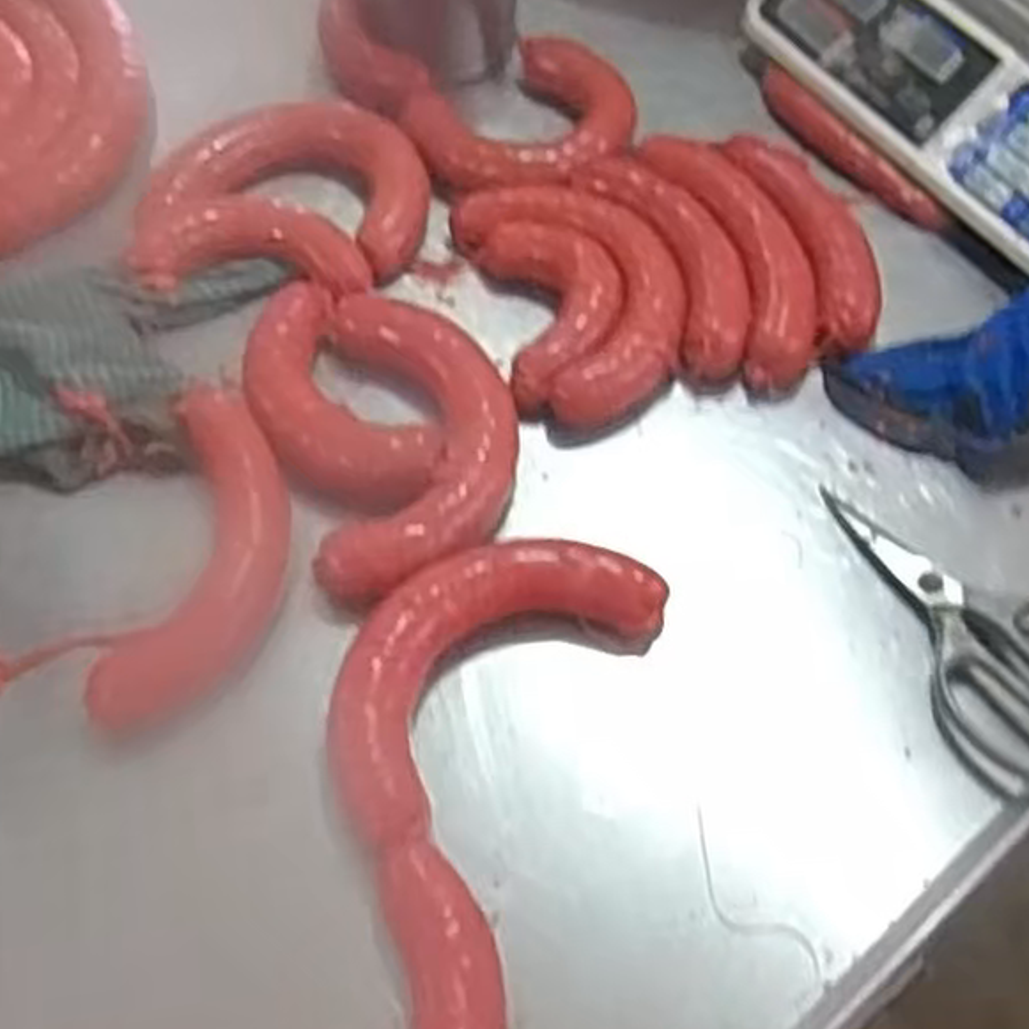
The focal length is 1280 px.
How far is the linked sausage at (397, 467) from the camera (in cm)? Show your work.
Edges: (288, 285), (405, 581)
Real size ≈ 18.4 cm
Size in pixels = sqrt((405 - 288)^2 + (581 - 285)^2) = 318 px
Depth = focal length * real size / size in pixels = 1280 * 18.4 / 318 = 74.1 cm
